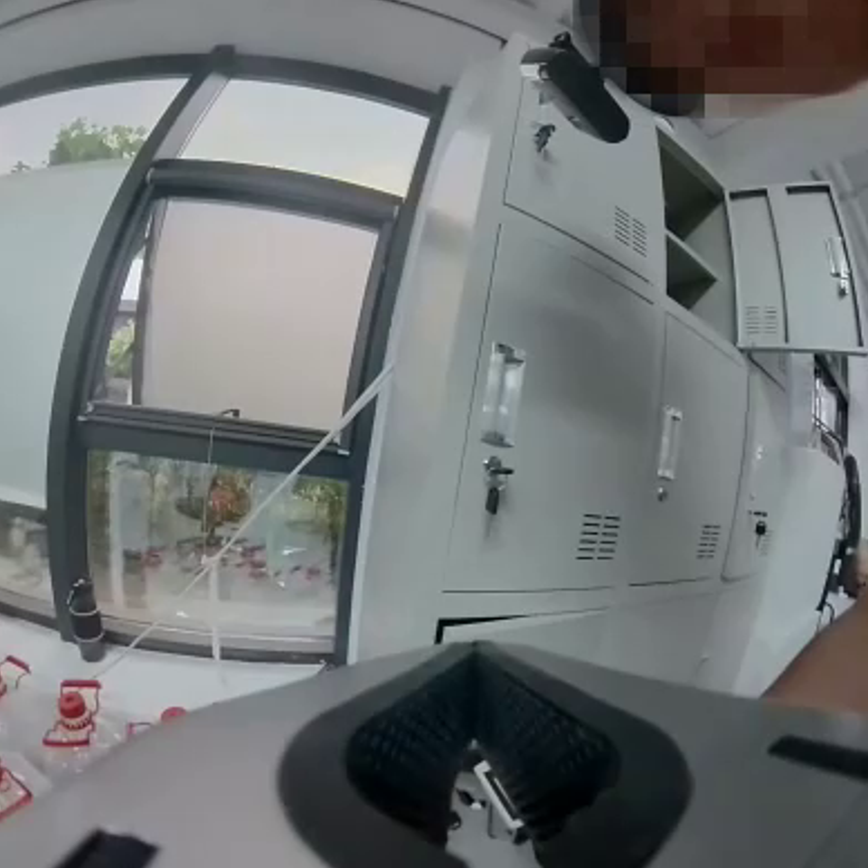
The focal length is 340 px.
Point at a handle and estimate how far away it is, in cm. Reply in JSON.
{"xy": [504, 361], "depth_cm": 34.5}
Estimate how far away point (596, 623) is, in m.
0.435
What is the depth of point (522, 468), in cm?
36.4
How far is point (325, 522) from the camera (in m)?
1.004
